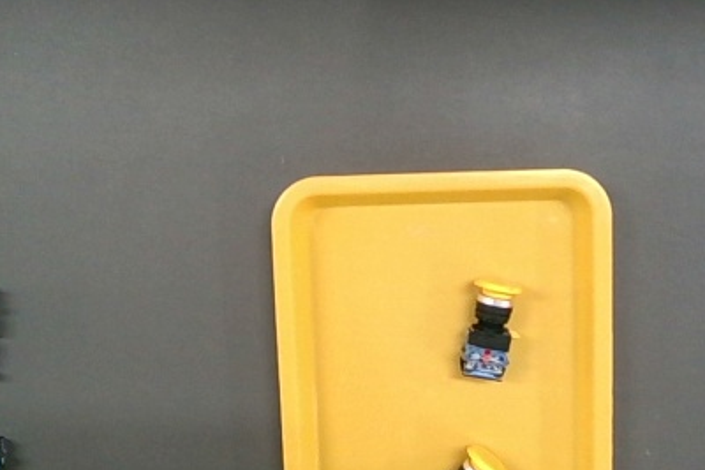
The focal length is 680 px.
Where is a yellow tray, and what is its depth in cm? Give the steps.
Position in the image: (383, 254)
Edges: (280, 381), (609, 373)
Apparent size = sqrt((609 - 280)^2 + (381 - 373)^2) = 329 px
Actual size: about 26.5 cm
Depth = focal length * actual size / apparent size = 680 * 26.5 / 329 = 54.8 cm
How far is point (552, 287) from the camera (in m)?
0.563
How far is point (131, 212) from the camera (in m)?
0.569
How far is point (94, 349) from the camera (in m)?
0.583
